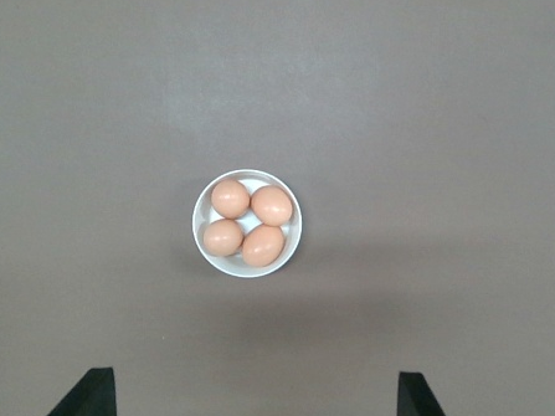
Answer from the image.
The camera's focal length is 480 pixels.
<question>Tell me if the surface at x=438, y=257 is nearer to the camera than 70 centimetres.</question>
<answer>yep</answer>
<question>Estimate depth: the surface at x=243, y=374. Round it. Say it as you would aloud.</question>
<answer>fifty-nine centimetres</answer>
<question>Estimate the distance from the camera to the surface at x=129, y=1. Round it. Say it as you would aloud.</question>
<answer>fifty-four centimetres</answer>
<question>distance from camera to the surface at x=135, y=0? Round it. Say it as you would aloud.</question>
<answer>fifty-four centimetres</answer>
